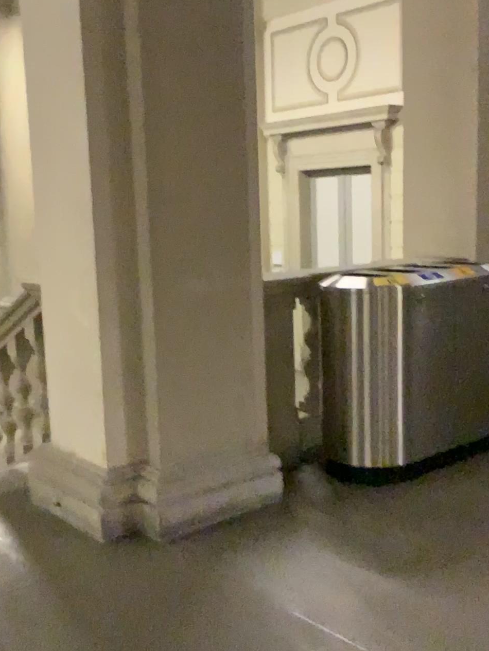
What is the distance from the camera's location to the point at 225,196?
12.0ft

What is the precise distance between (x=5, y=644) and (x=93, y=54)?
2.24 meters

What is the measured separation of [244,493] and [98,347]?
3.10ft

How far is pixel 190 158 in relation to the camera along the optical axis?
3489 mm

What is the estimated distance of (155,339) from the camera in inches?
137

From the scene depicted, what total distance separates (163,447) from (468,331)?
5.82 ft

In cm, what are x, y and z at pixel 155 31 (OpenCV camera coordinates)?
(-36, -119, 332)

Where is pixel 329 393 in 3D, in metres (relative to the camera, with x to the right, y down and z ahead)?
(0.45, 0.36, 4.34)

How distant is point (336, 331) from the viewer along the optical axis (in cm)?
405

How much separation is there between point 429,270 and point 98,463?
1.88 m

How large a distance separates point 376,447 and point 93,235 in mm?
1681

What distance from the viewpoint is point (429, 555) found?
327 cm

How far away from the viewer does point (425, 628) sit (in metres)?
2.70

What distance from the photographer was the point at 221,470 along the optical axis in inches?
146

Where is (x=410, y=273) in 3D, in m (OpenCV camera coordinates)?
(0.81, -0.25, 4.03)

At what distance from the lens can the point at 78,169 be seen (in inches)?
134

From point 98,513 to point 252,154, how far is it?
5.74 ft

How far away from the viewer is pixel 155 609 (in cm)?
288
